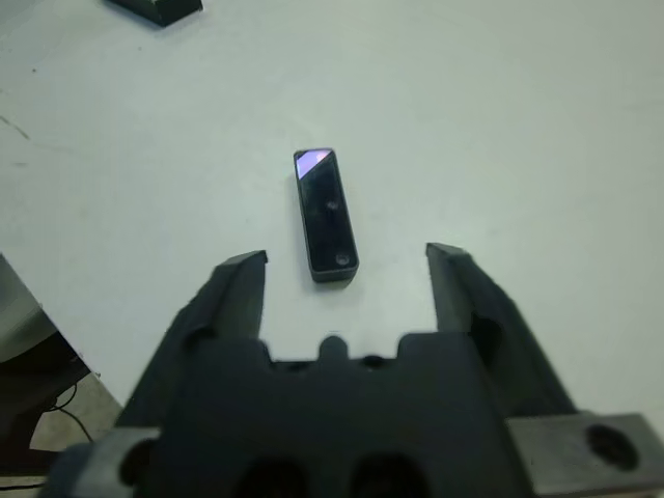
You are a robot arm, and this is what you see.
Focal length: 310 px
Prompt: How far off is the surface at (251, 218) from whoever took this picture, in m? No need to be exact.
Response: Around 0.20 meters

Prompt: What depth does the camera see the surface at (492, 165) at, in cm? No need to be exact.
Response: Around 23 centimeters

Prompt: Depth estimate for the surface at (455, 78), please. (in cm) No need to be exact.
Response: Around 26 centimeters

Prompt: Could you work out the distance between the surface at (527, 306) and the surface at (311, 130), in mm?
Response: Around 193 millimeters

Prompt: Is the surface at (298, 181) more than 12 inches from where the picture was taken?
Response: No

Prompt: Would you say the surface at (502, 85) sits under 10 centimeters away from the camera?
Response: No

